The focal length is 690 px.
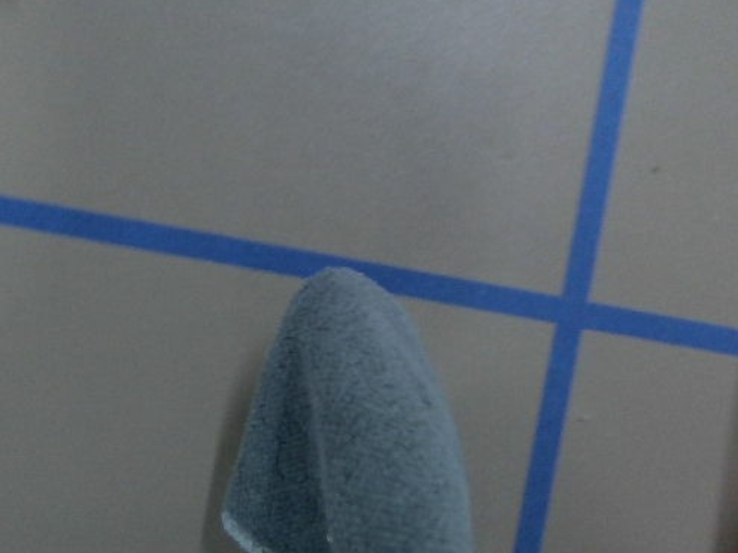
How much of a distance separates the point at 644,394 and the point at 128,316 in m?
0.19

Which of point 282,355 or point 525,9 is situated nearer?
point 282,355

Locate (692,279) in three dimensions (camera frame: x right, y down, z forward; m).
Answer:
(0.117, 0.001, 0.256)

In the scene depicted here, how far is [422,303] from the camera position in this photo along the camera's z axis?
246 mm

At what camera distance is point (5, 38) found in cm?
22.8

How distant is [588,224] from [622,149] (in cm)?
2.9

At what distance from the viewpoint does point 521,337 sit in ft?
0.82

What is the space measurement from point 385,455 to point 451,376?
3.57 inches

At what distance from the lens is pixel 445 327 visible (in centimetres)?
24.7

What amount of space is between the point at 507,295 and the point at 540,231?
0.084ft

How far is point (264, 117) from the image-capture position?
23.8 centimetres

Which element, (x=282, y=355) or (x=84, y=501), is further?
(x=84, y=501)

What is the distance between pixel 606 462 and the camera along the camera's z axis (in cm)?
25.5

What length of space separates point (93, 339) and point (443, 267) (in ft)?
0.41

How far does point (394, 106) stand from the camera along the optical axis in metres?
0.24

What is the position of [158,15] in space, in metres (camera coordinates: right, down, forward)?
(-0.072, -0.089, 0.233)

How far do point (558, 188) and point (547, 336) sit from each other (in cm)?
5.3

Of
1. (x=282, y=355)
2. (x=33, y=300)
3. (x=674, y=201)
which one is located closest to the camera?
(x=282, y=355)

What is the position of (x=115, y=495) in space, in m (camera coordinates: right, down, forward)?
(-0.089, 0.077, 0.237)

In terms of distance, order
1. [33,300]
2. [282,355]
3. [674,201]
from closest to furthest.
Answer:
[282,355] < [33,300] < [674,201]

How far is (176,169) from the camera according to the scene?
0.772 feet

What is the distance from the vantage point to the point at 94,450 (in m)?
0.23

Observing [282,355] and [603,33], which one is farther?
[603,33]
